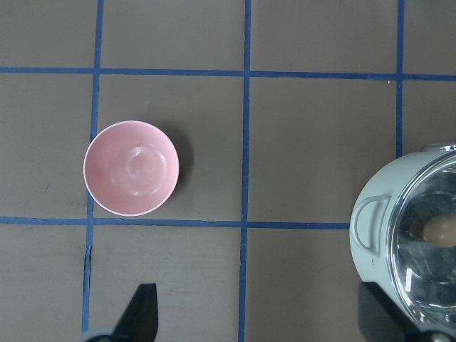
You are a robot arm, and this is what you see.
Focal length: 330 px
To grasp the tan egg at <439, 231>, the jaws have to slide right.
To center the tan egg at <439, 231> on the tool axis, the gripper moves 0.27 m to the right and 0.05 m down.
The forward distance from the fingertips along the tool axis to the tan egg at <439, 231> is 0.27 m.
